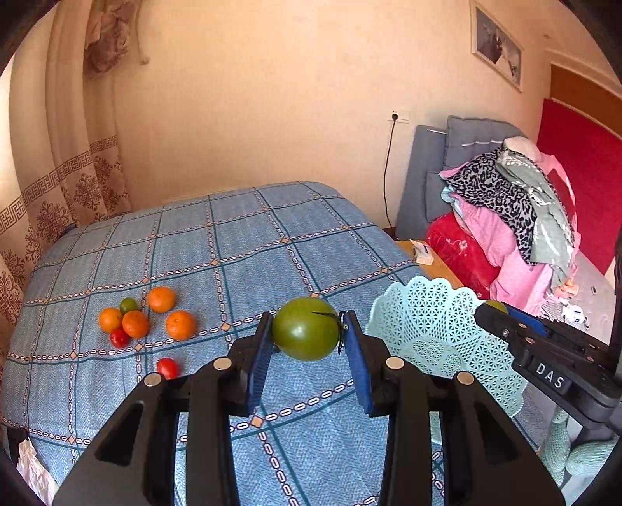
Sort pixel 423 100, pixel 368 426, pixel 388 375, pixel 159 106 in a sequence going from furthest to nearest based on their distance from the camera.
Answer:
pixel 423 100 > pixel 159 106 > pixel 368 426 > pixel 388 375

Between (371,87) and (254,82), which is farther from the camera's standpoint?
(371,87)

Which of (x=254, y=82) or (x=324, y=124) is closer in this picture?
(x=254, y=82)

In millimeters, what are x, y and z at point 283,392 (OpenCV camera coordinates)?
(-27, 144, 225)

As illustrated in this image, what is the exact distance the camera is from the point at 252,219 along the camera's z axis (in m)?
0.47

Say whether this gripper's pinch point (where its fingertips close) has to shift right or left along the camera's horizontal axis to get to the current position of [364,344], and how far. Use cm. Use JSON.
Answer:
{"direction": "right", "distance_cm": 2.1}

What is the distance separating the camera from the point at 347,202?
55.1 cm

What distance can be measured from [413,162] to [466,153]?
378mm

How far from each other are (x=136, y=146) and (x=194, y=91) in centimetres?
37.9

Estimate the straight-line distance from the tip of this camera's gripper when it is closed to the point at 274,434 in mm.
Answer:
154

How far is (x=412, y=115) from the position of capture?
3.994ft

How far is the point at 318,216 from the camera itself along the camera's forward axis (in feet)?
1.59

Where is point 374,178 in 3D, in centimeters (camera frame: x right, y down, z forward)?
(42.1, -50.4, 143.0)

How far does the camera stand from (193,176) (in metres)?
1.05

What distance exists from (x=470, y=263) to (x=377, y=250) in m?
1.04

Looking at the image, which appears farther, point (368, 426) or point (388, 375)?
point (368, 426)

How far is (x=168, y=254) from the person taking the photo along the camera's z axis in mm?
377

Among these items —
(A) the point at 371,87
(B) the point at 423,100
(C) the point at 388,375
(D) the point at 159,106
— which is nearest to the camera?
(C) the point at 388,375

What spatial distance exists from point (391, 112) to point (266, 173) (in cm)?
82.7

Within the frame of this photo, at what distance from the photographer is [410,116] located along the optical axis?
4.009 ft

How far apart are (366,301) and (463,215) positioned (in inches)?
48.28

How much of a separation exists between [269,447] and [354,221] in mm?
423

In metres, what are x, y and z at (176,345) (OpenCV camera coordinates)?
(-0.166, 0.110, 0.253)

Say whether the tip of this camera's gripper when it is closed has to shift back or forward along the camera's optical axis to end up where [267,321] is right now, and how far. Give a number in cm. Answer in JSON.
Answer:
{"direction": "back", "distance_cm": 2.4}

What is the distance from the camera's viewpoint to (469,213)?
1.13 metres

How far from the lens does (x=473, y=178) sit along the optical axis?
1148mm

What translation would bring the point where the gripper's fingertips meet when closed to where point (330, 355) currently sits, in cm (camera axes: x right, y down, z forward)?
(2.5, 8.0, 13.1)
